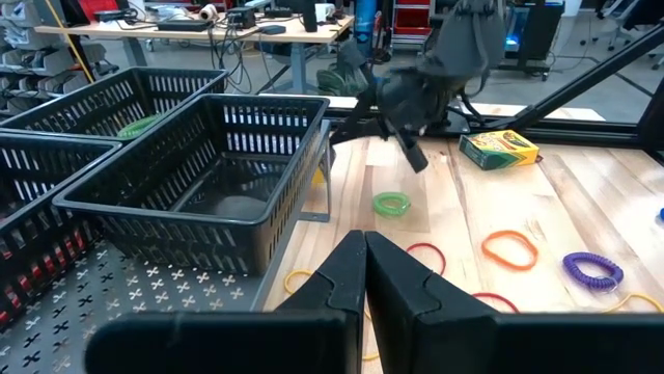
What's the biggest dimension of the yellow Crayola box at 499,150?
close to 10.8 centimeters
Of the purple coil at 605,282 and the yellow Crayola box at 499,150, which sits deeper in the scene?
It's the yellow Crayola box.
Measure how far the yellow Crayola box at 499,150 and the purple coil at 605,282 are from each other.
Somewhere around 24.5 centimeters.
